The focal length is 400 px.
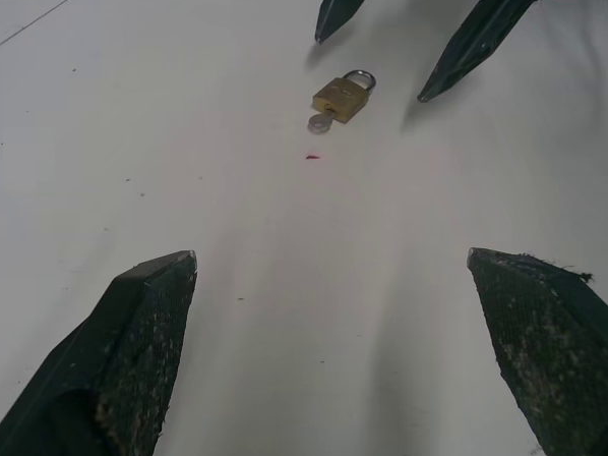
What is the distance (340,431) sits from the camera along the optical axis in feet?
0.43

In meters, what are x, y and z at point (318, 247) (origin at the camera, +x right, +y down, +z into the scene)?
(0.006, 0.008, 0.172)

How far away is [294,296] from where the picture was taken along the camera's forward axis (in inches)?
6.23

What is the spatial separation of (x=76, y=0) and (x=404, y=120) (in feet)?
0.81

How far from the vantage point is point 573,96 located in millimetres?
243

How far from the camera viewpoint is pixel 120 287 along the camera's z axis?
0.238 feet

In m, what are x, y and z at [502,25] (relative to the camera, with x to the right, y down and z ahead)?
(0.088, -0.089, 0.176)

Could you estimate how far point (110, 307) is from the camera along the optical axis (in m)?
0.07

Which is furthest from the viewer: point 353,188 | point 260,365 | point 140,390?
point 353,188

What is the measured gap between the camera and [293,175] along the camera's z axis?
0.20m

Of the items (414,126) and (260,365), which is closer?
(260,365)

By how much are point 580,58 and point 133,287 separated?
31.3 cm

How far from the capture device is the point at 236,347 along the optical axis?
14.4cm

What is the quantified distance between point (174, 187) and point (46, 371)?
0.438 feet

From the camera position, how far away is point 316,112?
22.4 centimetres

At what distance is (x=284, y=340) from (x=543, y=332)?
9.3cm

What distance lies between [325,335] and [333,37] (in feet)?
0.65

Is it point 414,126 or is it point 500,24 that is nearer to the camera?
point 500,24

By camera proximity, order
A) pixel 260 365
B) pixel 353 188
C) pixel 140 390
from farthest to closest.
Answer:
pixel 353 188, pixel 260 365, pixel 140 390

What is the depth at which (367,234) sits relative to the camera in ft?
0.58

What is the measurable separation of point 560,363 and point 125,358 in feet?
0.24

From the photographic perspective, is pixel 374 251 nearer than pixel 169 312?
No

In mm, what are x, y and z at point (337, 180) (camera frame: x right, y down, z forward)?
(16, -23, 196)
